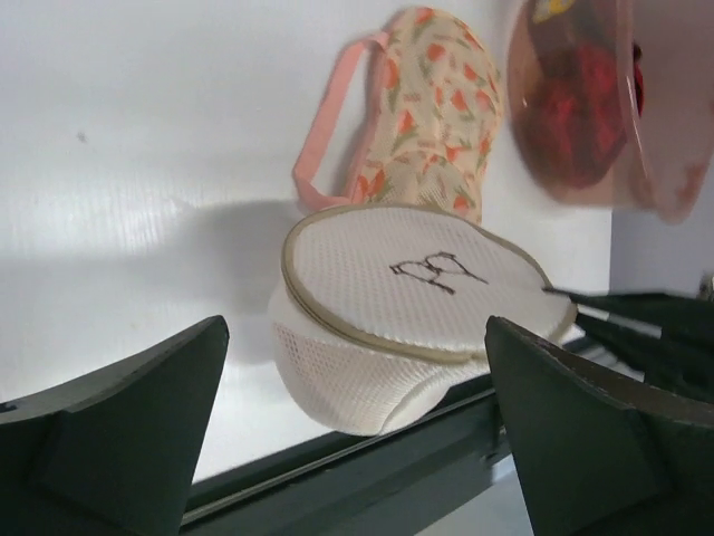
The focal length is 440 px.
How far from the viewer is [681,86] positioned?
0.690 metres

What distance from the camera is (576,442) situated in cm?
8.9

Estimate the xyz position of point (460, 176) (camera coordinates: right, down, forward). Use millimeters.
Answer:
(105, -102, 457)

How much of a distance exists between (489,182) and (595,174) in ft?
0.451

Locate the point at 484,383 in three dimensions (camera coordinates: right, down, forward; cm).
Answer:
(16.7, 14.4, 58.3)

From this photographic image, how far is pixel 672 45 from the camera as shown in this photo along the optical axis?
0.706 m

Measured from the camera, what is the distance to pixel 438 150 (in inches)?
17.60

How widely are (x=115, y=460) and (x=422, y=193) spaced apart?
371mm

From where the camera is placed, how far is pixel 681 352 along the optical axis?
211mm

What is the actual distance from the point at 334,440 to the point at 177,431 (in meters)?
0.352

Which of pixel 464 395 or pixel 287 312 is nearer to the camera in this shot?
pixel 287 312

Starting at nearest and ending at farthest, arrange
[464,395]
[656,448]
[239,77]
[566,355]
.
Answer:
[656,448] < [566,355] < [239,77] < [464,395]

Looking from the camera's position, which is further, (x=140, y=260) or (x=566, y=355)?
(x=140, y=260)

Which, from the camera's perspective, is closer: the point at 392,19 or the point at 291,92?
the point at 291,92

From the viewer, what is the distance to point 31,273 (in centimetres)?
28.2

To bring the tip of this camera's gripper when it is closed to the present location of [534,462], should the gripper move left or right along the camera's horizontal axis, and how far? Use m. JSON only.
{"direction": "right", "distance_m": 0.046}

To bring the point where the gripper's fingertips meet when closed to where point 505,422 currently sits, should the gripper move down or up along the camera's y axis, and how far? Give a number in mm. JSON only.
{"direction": "down", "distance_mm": 28}

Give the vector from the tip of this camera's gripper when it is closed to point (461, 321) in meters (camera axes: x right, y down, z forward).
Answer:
(0.051, 0.005, 0.062)

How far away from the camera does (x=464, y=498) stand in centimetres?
57.0

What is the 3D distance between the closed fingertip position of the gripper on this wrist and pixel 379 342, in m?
0.052

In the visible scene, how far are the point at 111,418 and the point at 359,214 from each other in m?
0.228

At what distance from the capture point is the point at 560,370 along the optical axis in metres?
0.096

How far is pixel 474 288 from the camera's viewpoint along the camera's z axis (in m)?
0.238

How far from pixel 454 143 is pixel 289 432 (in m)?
0.332

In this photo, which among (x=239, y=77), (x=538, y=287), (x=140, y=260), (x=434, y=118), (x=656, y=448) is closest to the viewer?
(x=656, y=448)

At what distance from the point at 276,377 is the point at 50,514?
331mm

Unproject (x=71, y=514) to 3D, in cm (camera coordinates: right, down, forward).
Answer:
(-4.9, 4.0, 7.3)
